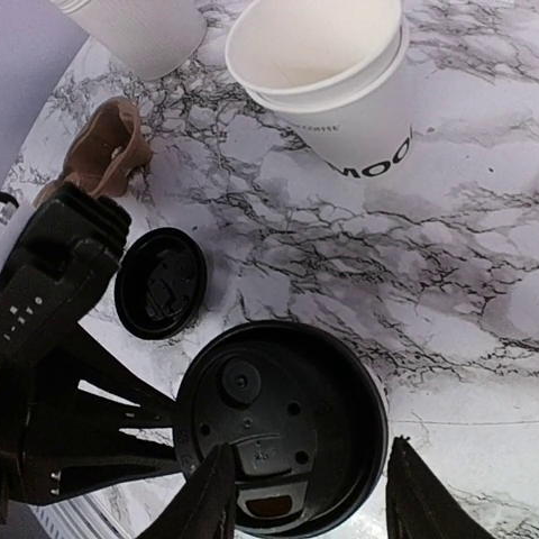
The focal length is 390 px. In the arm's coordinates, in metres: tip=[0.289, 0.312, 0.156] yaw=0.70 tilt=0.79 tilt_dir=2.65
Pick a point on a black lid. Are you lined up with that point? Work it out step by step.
Black lid: at (162, 280)
Going straight down, the gripper lands at: (339, 443)
Gap right in the picture ≈ -0.181 m
Gap up in the picture ≈ 0.096 m
Picture right, in the arm's axes = (cos(yaw), sin(yaw)) = (cos(0.70), sin(0.70)) = (0.765, 0.644)
Picture up, in the arm's axes = (-sin(yaw), cos(yaw)) = (-0.644, 0.765)
Move = gap right × picture right + gap up × picture up = -0.181 × (0.765, 0.644) + 0.096 × (-0.644, 0.765) = (-0.200, -0.043) m
Target = tip + move = (0.289, 0.312) + (-0.200, -0.043) = (0.089, 0.269) m
Distance to move = √((-0.200)² + (-0.043)²) = 0.205 m
Lined up (within 0.02 m)? 0.205 ≥ 0.02, so no
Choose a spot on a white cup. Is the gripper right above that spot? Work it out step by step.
White cup: at (321, 62)
Going straight down, the gripper lands at: (339, 443)
Gap right in the picture ≈ -0.015 m
Gap up in the picture ≈ 0.198 m
Picture right, in the arm's axes = (cos(yaw), sin(yaw)) = (cos(0.70), sin(0.70)) = (0.765, 0.644)
Picture up, in the arm's axes = (-sin(yaw), cos(yaw)) = (-0.644, 0.765)
Move = gap right × picture right + gap up × picture up = -0.015 × (0.765, 0.644) + 0.198 × (-0.644, 0.765) = (-0.139, 0.142) m
Target = tip + move = (0.289, 0.312) + (-0.139, 0.142) = (0.150, 0.454) m
Distance to move = √((-0.139)² + 0.142²) = 0.199 m
Lined up (within 0.02 m)? 0.199 ≥ 0.02, so no
